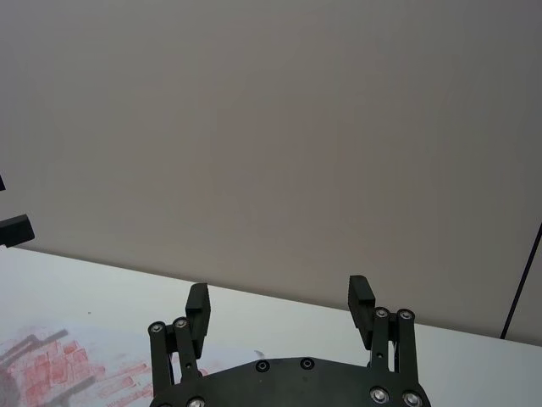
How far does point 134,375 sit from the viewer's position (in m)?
0.33

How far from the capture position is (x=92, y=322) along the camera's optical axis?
38.1 centimetres

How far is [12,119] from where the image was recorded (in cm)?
44.0

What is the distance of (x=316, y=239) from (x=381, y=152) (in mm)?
129

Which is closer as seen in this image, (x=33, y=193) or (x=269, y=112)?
(x=269, y=112)

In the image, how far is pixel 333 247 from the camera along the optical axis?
0.41 meters

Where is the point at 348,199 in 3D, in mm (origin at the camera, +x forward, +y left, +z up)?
(385, -87, 5)

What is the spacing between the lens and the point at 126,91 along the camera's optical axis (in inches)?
15.66

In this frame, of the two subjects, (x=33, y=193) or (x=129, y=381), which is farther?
(x=33, y=193)

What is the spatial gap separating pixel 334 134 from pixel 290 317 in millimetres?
223

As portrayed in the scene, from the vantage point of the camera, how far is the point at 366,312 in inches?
5.78

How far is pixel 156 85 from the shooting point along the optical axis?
1.270ft

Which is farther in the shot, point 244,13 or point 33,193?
point 33,193

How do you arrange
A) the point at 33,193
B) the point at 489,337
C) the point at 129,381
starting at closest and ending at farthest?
the point at 129,381, the point at 489,337, the point at 33,193

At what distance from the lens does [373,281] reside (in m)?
0.42

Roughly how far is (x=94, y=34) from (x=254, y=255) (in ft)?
1.06

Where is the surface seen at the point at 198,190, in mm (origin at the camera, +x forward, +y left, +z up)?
(422, 94, 17)

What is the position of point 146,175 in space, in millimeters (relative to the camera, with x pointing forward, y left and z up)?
(431, 165, 37)

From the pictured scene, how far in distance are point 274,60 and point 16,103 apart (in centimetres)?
34.6

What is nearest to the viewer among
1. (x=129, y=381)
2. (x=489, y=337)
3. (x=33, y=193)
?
(x=129, y=381)

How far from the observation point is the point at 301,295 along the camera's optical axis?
444 mm

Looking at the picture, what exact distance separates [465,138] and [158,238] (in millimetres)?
392

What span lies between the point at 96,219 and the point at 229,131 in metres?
0.24
